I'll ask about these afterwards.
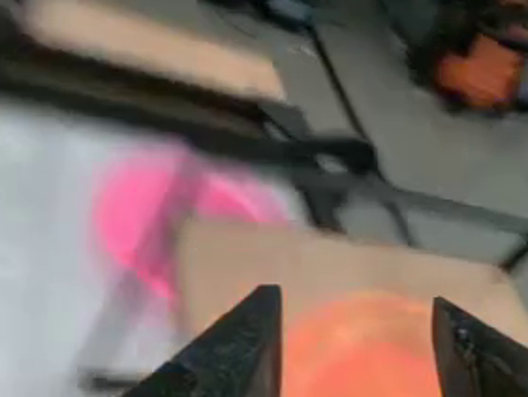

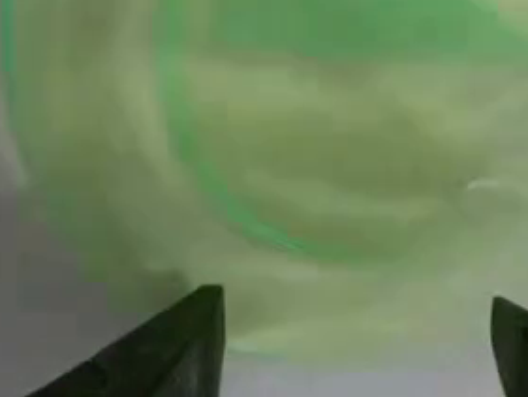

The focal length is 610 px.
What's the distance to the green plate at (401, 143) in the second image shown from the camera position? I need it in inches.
5.7in
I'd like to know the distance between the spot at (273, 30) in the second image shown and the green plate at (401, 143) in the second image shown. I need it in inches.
1.7in
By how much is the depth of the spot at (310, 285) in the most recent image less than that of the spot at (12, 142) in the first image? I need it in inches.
11.7in
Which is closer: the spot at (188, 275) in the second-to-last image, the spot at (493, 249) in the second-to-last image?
the spot at (188, 275) in the second-to-last image
